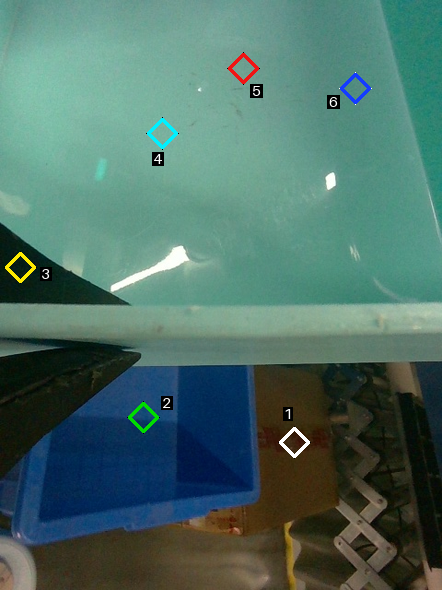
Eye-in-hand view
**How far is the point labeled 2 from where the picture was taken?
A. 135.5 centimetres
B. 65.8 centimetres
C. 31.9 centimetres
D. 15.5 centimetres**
B

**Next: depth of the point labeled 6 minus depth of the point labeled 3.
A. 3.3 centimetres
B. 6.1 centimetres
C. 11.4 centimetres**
C

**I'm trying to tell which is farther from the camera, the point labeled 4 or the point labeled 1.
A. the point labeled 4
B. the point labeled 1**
B

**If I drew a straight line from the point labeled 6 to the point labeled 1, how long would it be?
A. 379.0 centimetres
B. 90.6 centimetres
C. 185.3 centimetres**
B

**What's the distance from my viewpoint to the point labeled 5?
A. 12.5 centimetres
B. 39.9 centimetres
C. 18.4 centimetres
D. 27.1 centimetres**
C

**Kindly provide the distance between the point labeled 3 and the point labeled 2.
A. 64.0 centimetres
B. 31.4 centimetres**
A

